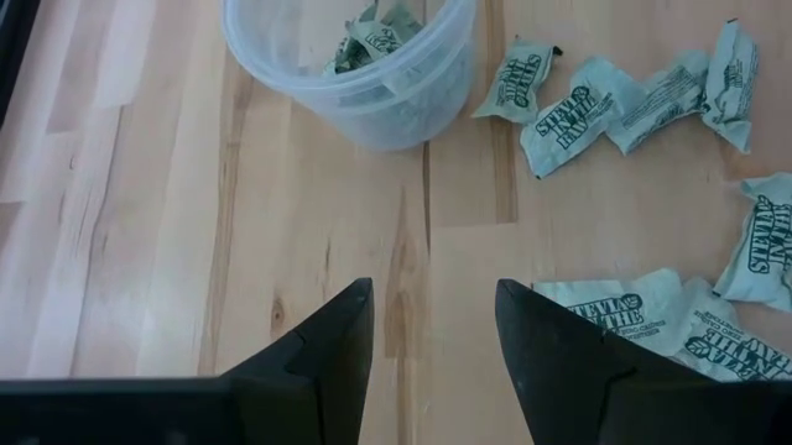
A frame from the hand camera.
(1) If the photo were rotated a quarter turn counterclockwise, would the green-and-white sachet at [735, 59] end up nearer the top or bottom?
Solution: top
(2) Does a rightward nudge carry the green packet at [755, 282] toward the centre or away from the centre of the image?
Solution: away from the centre
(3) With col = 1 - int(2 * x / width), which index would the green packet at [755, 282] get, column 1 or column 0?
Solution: column 0
